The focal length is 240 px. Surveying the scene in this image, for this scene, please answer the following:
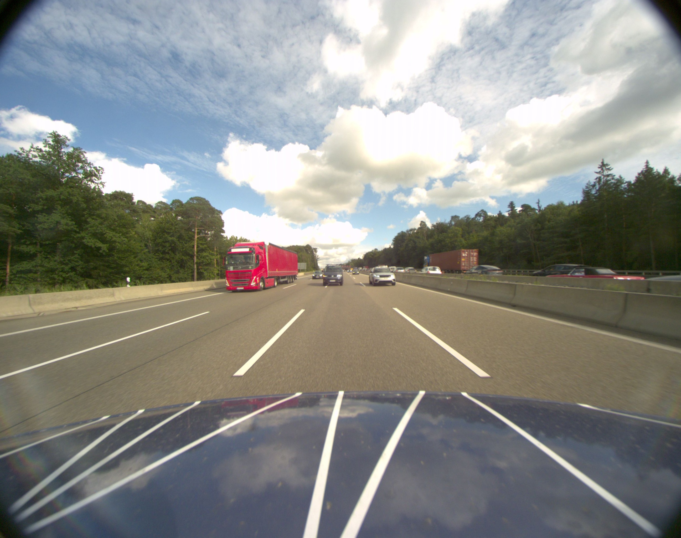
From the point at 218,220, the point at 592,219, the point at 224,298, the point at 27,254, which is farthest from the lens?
the point at 218,220

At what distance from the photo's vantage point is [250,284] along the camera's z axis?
58.9 feet

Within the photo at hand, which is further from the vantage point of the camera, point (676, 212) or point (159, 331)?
point (676, 212)

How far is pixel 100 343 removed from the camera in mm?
5961

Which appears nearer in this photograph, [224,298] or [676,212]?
[224,298]

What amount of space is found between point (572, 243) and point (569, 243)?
0.43m

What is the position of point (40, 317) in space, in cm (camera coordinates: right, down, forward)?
(-1225, 188, 973)

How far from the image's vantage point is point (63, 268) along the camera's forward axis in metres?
31.1

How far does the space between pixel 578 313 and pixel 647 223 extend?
5305cm

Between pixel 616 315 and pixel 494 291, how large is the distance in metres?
4.72

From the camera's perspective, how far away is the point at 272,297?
15023 millimetres

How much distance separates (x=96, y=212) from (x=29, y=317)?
1225 inches

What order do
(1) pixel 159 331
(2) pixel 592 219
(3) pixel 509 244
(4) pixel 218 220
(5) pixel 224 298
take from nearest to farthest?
(1) pixel 159 331 < (5) pixel 224 298 < (2) pixel 592 219 < (4) pixel 218 220 < (3) pixel 509 244

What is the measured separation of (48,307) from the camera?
10.4 metres

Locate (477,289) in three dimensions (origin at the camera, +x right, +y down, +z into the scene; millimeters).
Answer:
(6576, 837, 11587)

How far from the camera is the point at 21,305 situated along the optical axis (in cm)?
952

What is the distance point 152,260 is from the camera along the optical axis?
51.1m

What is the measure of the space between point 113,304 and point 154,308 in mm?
3535

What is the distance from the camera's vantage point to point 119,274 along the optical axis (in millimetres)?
40224

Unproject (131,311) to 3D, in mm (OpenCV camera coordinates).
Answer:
(-9579, 1826, 10886)

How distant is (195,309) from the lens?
10.9m

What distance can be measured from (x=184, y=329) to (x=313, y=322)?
383 centimetres

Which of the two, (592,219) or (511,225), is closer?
(592,219)
